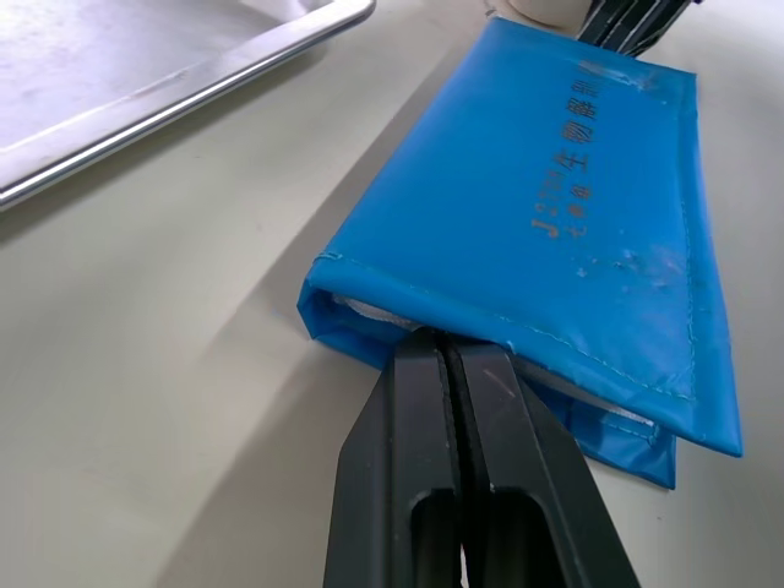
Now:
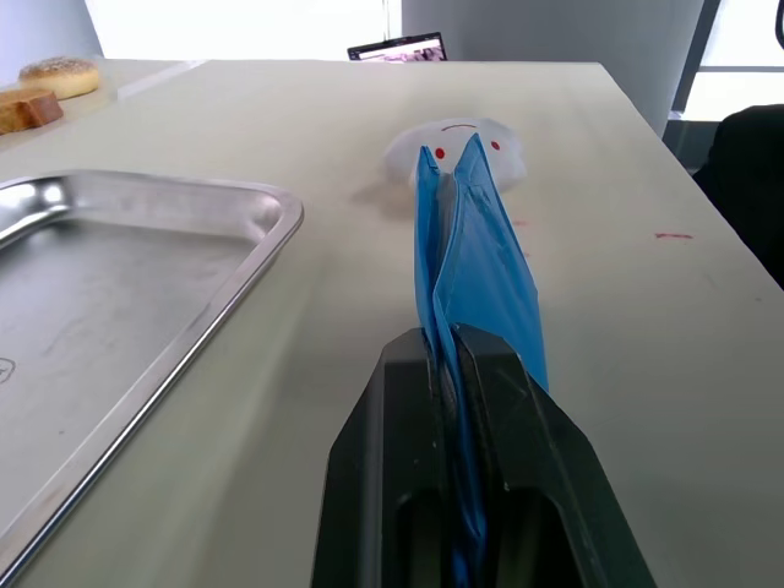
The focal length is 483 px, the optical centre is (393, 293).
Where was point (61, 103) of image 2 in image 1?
out of view
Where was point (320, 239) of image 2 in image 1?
[383, 62]
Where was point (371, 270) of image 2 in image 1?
hidden
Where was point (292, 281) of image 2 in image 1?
[327, 101]
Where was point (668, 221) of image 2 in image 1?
out of view
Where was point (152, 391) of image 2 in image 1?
[32, 176]
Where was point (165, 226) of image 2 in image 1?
out of view
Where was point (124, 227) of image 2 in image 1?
out of view
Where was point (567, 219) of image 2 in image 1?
[720, 152]
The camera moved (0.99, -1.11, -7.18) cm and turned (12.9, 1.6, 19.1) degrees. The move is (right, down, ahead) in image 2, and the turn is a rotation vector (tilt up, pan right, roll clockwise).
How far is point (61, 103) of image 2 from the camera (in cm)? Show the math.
In image 1: out of view, so can't triangulate
Depth ≈ 62.0 cm
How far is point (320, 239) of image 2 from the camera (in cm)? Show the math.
In image 1: (383, 62)
Lens distortion: small
Without the rotation = (383, 62) rotated by (-12.9, -1.6, -19.1) degrees = (318, 199)
Shift in y = 199 − 239 = -40 px
Pixels from centre = 199 − 293 = -94 px
Depth = (focal length × move down − pixels from centre × move ahead) ÷ shift = (483 × (-1.11) − (-94) × (-7.18)) ÷ (-40) = (-536.13 − 674.92) ÷ (-40) = -1211.05 ÷ (-40) = 30.3 cm
